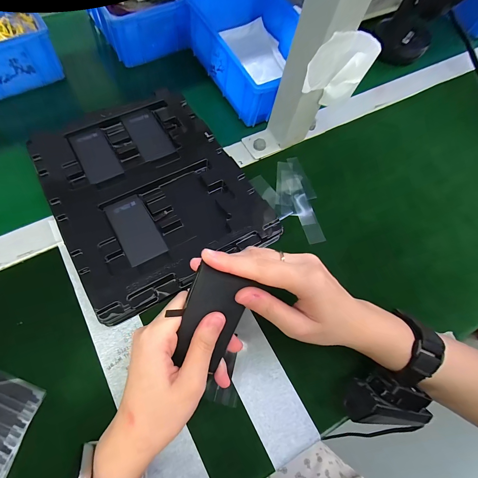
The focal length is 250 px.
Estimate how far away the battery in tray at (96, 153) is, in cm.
32.4
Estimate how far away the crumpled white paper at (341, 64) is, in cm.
25.9
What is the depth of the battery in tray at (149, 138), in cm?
33.6
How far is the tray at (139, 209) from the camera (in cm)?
30.8
